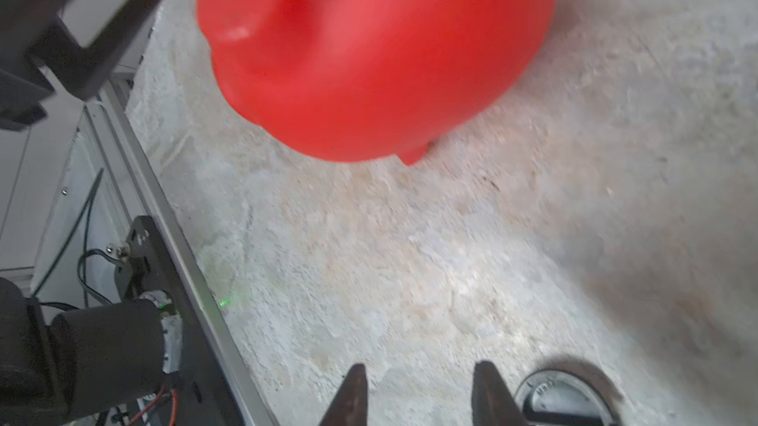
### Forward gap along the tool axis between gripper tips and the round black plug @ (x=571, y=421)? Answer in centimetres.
2.4 cm

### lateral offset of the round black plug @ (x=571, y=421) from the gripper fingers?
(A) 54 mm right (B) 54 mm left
A

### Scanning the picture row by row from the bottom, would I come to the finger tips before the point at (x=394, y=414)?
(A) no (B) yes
A

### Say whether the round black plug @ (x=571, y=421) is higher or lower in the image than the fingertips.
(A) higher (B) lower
B

